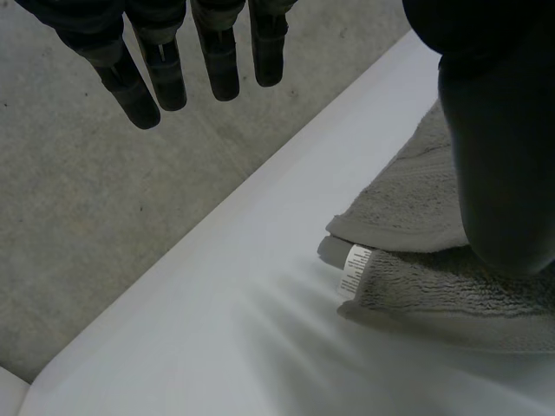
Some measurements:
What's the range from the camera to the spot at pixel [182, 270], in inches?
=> 21.8 inches
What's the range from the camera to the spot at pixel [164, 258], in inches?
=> 26.7 inches
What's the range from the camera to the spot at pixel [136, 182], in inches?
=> 26.2 inches
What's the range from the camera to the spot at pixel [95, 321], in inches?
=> 25.3 inches
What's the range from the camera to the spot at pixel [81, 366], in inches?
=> 20.1 inches
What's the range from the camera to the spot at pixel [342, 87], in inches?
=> 33.0 inches
